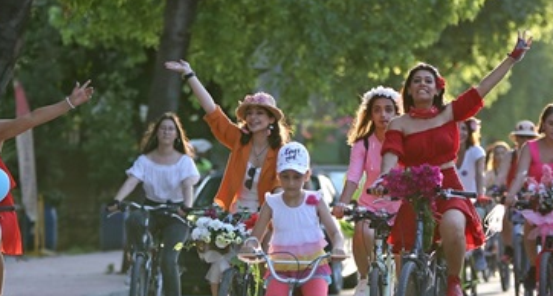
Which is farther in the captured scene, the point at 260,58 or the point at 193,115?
the point at 193,115

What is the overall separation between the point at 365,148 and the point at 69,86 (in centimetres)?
3135

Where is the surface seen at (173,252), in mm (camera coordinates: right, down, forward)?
(-848, 861, 17206)

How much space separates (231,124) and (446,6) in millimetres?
17948

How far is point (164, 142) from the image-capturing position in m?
17.3

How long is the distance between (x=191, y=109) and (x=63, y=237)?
13.2 ft

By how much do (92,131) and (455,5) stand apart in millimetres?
14844

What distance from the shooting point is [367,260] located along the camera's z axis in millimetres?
14963

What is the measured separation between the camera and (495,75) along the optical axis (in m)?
13.0

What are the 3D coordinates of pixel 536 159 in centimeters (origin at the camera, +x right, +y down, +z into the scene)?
(211, 9, 1698)

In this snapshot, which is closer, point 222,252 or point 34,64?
point 222,252

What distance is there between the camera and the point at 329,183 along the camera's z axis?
26187mm

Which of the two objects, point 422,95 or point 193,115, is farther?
point 193,115

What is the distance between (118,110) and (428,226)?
32.5 m

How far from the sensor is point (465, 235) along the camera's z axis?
519 inches

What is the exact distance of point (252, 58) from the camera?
1361 inches

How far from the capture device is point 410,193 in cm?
1276

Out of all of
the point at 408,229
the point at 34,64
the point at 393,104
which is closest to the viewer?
the point at 408,229

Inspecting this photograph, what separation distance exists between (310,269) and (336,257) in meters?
0.27

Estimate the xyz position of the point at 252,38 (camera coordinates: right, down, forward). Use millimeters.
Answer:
(-375, -1730, 33177)

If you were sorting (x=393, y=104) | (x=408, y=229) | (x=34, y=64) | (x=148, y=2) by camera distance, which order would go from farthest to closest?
(x=34, y=64), (x=148, y=2), (x=393, y=104), (x=408, y=229)

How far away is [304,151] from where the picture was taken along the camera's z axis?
11.8 m

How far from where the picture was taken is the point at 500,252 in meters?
27.3
